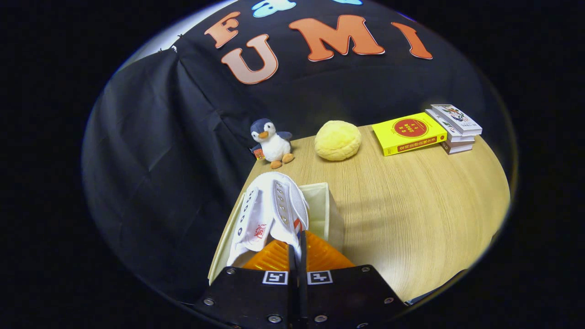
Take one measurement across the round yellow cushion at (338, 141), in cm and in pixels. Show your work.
Actual size ≈ 15.3 cm
Opposite edges: (314, 141), (361, 141)
Size in the image = 361 - 314 = 47 px
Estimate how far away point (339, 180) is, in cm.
43.8
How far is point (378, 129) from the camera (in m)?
0.48
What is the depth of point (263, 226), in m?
0.13
